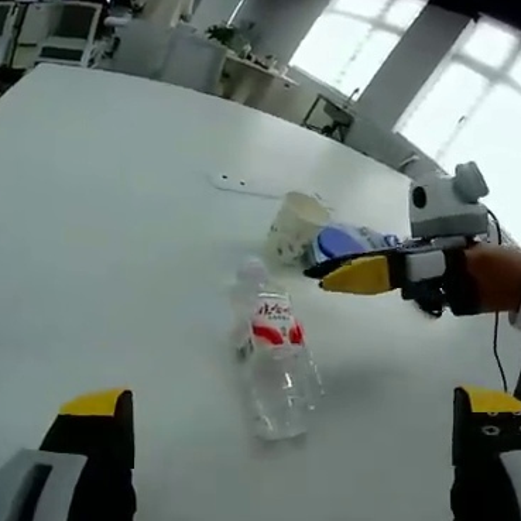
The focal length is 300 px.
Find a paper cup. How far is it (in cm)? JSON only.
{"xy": [301, 219], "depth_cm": 34.5}
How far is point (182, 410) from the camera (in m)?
0.20
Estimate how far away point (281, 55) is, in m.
4.00
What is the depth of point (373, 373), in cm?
33.6
